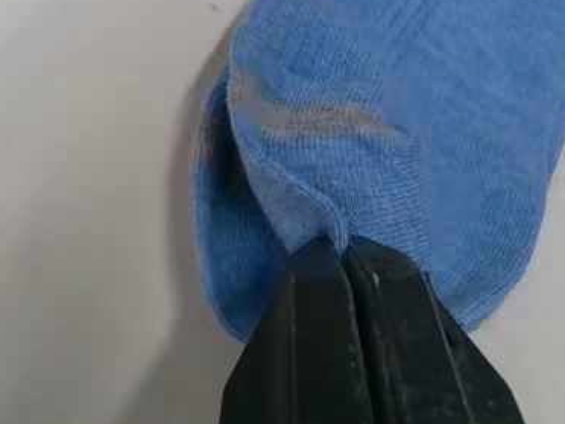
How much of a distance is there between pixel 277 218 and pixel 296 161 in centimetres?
1.0

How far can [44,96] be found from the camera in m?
0.12

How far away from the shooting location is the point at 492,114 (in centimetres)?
14.2

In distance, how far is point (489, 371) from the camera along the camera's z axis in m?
0.07

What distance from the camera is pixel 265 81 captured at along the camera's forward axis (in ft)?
0.39

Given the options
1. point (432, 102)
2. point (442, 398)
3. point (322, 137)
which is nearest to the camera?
point (442, 398)

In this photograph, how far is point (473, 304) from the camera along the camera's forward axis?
0.397 ft

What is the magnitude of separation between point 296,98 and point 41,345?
64 mm

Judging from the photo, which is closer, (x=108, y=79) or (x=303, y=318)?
(x=303, y=318)

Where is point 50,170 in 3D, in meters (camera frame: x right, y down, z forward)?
(-0.045, -0.008, 0.115)

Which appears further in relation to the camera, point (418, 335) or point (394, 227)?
point (394, 227)

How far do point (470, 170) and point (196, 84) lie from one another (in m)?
0.06

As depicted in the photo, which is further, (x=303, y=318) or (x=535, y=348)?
(x=535, y=348)

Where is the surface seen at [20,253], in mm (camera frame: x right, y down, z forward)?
(-47, 7, 108)

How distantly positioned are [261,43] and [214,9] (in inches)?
0.96

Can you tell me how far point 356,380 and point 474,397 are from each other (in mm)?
13

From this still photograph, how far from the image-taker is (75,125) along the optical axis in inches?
4.72

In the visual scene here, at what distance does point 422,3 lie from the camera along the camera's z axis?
145mm

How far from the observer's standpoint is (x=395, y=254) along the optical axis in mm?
83

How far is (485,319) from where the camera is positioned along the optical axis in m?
0.13

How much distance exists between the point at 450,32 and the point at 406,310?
3.79 inches

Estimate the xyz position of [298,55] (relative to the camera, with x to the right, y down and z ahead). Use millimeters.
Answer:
(3, -33, 124)

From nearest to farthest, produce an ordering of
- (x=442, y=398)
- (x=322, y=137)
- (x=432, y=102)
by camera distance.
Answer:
(x=442, y=398)
(x=322, y=137)
(x=432, y=102)
